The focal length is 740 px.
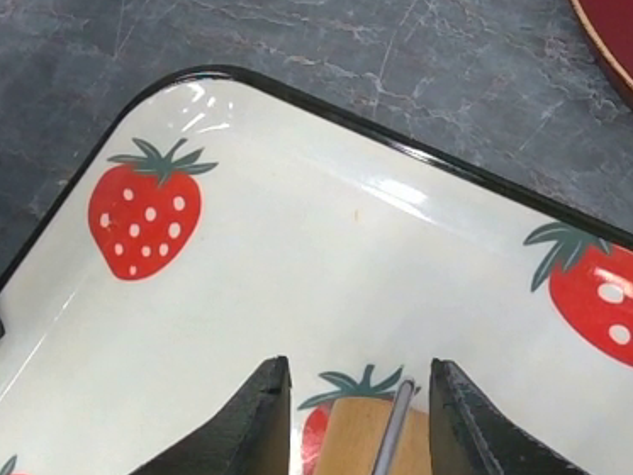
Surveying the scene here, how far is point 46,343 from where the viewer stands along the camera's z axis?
0.298m

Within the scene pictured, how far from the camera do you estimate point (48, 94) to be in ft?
1.155

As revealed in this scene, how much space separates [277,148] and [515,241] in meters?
0.106

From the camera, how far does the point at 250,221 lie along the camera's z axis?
0.303 meters

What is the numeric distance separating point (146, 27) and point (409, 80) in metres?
0.129

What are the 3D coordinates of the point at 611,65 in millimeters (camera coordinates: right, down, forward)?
(113, -66, 276)

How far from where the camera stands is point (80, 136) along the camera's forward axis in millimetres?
338

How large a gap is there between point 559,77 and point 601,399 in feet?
0.450

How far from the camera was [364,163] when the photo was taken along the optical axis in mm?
302

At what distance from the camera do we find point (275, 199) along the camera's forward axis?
305 mm

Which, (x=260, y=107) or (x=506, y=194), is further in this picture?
(x=260, y=107)

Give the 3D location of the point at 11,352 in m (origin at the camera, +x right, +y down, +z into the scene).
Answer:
(-0.121, 0.046, 0.299)

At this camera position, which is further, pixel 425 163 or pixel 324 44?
pixel 324 44

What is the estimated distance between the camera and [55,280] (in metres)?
0.308

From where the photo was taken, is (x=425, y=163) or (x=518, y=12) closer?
(x=425, y=163)

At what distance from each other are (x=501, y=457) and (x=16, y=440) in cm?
24.3

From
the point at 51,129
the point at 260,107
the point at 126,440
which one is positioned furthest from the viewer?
the point at 51,129

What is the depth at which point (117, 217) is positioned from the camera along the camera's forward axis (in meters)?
0.314

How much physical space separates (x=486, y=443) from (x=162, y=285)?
0.720ft

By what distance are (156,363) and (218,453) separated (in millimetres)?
197

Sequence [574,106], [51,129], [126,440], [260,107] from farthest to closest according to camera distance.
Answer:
1. [51,129]
2. [260,107]
3. [574,106]
4. [126,440]

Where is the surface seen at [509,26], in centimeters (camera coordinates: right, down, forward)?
(8.5, -9.2, 32.1)

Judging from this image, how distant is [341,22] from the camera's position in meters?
0.339
